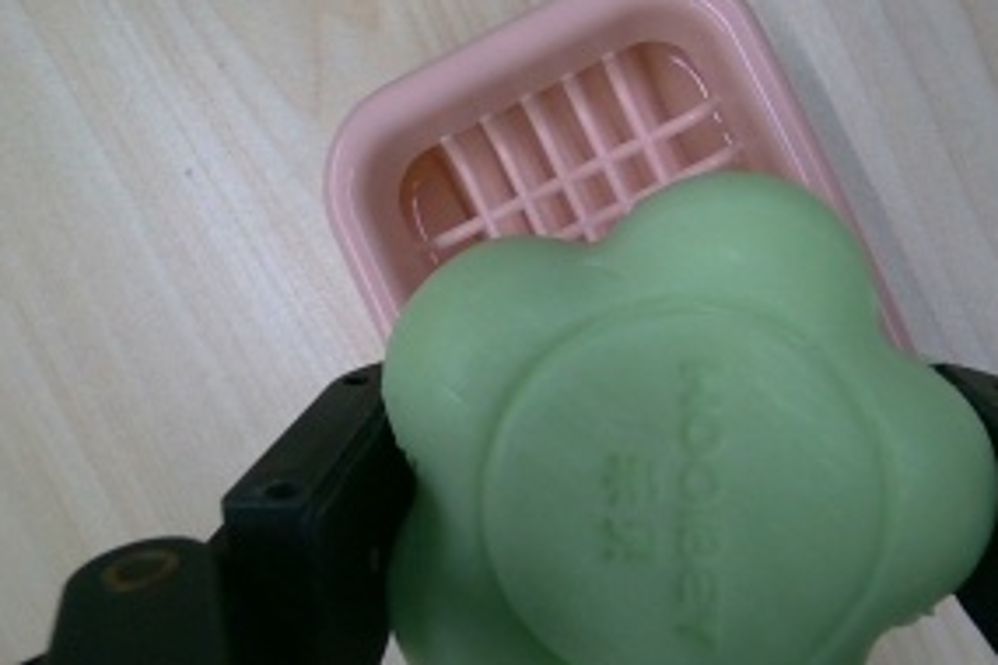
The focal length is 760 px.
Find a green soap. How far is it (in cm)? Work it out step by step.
Location: (705, 505)
Edge pixels: (418, 470), (992, 470)
Size in the image = 992 - 418 = 574 px
Real size: about 5.6 cm
Distance = focal length * real size / size in the image = 760 * 5.6 / 574 = 7.4 cm
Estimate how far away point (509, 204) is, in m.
0.153
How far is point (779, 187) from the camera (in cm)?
7.5
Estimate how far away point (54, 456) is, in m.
0.182
